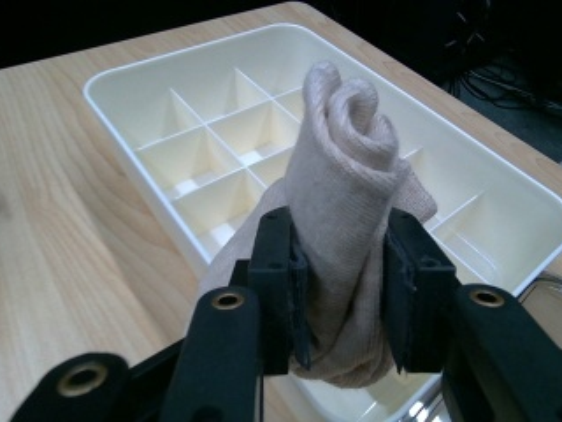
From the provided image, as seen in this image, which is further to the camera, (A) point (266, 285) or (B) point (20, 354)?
(B) point (20, 354)

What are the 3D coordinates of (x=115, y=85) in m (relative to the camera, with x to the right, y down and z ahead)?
(-0.124, -0.095, 0.294)

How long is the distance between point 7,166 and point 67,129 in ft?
0.19

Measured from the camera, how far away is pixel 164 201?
0.689 feet

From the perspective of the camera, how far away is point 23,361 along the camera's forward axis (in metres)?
0.23

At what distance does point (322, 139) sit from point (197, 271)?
0.19 m

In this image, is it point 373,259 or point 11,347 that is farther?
point 11,347

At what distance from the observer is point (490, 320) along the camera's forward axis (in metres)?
0.06

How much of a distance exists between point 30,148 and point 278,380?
294 millimetres

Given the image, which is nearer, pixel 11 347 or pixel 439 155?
pixel 11 347

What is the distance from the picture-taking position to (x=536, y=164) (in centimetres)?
35.9

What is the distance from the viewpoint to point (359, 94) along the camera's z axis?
8.2 cm

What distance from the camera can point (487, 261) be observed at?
0.28 metres

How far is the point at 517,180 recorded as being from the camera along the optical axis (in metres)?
0.24

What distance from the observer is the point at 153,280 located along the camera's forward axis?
0.27 m

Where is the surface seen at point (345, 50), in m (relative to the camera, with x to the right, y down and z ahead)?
(0.082, -0.204, 0.479)

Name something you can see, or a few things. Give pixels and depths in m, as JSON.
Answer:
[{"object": "cream-white divided tray", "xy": [150, 97], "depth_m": 0.319}, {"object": "beige rolled sock", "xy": [345, 218], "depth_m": 0.080}]

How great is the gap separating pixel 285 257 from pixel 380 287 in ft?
0.09
